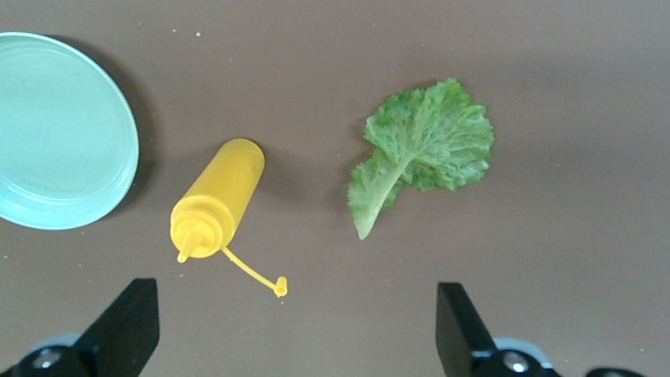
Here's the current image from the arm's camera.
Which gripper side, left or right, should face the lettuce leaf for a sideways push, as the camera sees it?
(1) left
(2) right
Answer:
(2)
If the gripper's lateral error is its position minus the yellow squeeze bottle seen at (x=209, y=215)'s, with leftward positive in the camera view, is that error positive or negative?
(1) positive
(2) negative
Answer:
(2)
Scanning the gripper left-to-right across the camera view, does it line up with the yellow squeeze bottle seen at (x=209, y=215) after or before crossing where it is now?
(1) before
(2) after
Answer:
(1)
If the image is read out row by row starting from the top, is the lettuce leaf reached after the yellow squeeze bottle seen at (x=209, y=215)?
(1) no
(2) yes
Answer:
(1)
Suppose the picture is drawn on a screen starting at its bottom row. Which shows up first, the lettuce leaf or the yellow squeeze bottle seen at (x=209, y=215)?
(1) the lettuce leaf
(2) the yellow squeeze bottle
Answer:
(2)
